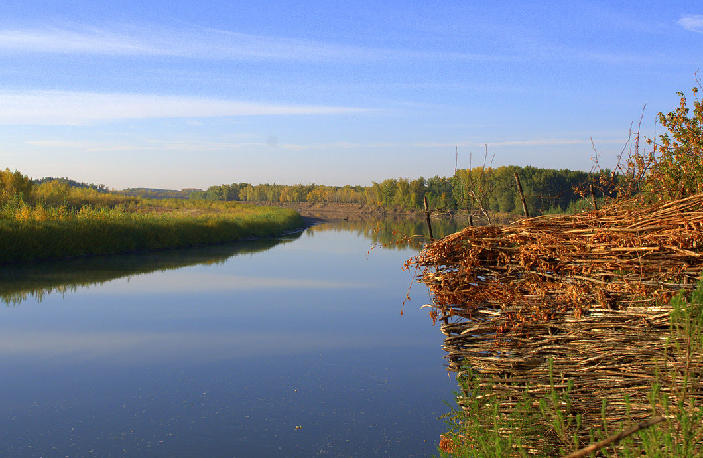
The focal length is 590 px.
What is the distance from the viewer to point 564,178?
59.1 metres

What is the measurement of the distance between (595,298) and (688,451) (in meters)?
1.20

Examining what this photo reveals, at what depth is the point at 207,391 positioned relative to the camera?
7.77 m

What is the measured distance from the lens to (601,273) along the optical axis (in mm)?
3547

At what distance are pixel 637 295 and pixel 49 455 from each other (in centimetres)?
537

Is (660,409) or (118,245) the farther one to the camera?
(118,245)

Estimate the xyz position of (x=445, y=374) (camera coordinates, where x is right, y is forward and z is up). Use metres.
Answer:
(1.39, 8.77, -2.15)

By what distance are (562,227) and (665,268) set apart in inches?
25.9

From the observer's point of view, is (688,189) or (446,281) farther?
(688,189)

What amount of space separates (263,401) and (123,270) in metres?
14.8

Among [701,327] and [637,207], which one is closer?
[701,327]

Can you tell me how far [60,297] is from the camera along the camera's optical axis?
1463 centimetres

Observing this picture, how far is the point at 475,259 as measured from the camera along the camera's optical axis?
153 inches

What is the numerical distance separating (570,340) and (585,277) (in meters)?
0.41

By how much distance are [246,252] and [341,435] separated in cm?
2353

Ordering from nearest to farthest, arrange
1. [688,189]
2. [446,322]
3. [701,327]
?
[701,327], [446,322], [688,189]

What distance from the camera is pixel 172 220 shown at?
33060mm

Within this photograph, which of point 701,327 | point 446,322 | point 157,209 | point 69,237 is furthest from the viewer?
point 157,209

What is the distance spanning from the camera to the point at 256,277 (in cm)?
1954

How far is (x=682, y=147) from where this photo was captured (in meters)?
7.61

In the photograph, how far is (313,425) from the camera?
21.7 ft

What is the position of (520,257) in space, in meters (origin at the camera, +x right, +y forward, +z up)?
(1.08, 3.77, -0.18)

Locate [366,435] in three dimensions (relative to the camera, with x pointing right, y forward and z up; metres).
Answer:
(0.16, 6.39, -2.23)
